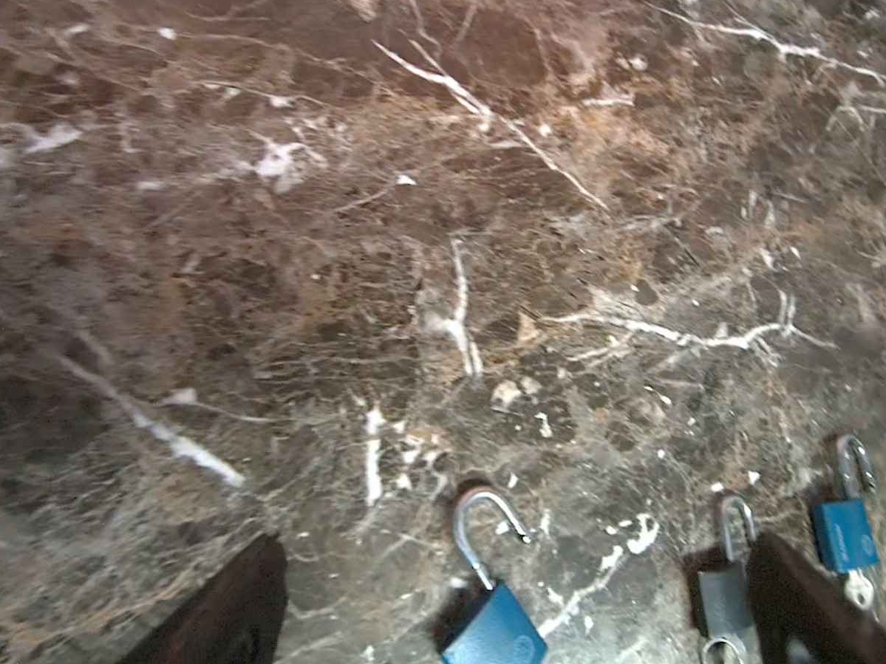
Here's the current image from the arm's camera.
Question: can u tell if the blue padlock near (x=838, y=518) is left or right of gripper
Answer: I'd say right.

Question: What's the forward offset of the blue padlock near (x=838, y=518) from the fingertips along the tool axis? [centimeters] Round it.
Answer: 14 cm from the fingertips.

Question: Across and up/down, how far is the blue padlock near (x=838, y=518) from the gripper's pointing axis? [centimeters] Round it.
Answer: It's 20 cm to the right and 16 cm down.

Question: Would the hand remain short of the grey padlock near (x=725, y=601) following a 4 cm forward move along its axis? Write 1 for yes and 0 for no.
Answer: 1

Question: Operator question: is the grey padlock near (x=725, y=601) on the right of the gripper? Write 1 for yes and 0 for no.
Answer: 1

